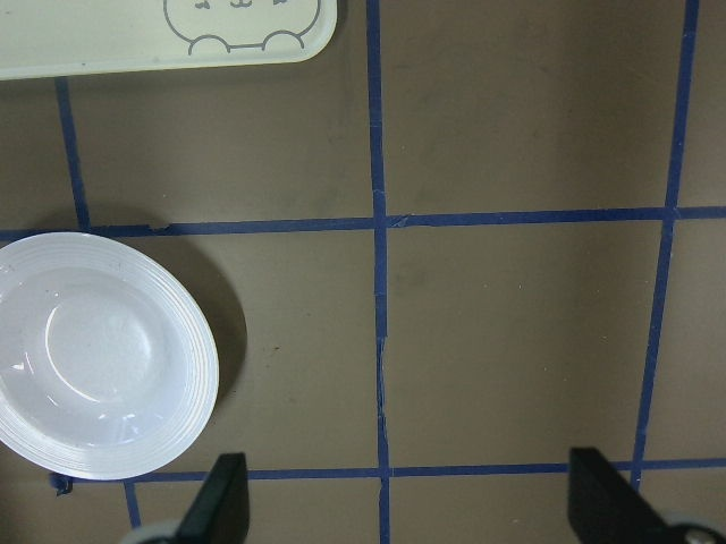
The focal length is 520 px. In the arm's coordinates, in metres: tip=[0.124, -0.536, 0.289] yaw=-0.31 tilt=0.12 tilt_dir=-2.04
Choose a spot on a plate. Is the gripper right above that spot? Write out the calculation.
Plate: at (109, 371)
Where the gripper would land: (387, 270)
Gap right in the picture ≈ -0.245 m
Gap up in the picture ≈ -0.088 m
Picture right, in the arm's axes = (cos(yaw), sin(yaw)) = (cos(-0.31), sin(-0.31)) = (0.952, -0.305)
Picture up, in the arm's axes = (-sin(yaw), cos(yaw)) = (0.305, 0.952)
Move = gap right × picture right + gap up × picture up = -0.245 × (0.952, -0.305) + (-0.088) × (0.305, 0.952) = (-0.260, -0.009) m
Goal = tip + move = (0.124, -0.536) + (-0.260, -0.009) = (-0.136, -0.545) m
Distance to move = √((-0.260)² + (-0.009)²) = 0.260 m
Lined up (within 0.02 m)? 0.260 ≥ 0.02, so no
